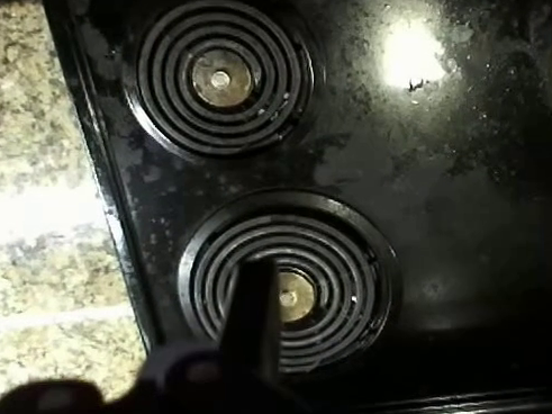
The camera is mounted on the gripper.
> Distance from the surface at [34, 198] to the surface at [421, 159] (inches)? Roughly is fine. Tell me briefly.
Around 16 inches, point to point.
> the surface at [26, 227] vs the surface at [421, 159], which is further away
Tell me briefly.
My answer is the surface at [26, 227].
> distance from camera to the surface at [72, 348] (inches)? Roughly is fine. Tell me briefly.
Its depth is about 38 inches.
